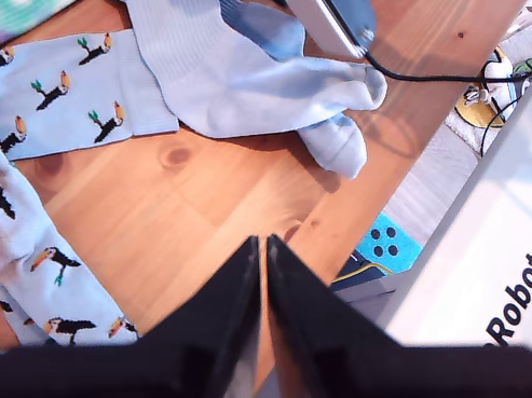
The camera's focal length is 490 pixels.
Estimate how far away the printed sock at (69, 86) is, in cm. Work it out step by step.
True size ≈ 7.9 cm
Opposite edges: (60, 38), (81, 148)
Size in pixels = √((81 − 60)² + (148 − 38)²) = 112 px
Distance from the camera = focal length × true size ÷ size in pixels = 490 × 7.9 ÷ 112 = 34.6 cm
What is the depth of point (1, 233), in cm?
26.4
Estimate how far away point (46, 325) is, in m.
0.266
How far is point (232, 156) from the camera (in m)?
0.352
